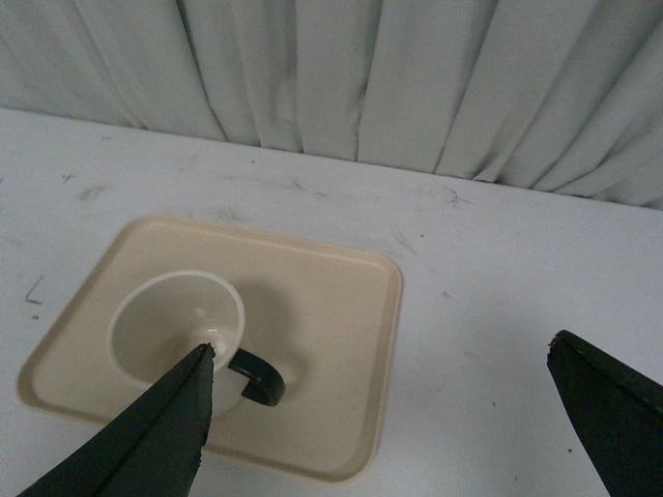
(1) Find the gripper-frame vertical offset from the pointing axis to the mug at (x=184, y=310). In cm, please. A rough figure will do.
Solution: down 15 centimetres
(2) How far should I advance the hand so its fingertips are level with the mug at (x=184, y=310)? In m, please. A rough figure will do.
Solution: 0.20 metres
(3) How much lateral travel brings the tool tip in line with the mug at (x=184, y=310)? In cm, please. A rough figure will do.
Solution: left 13 centimetres
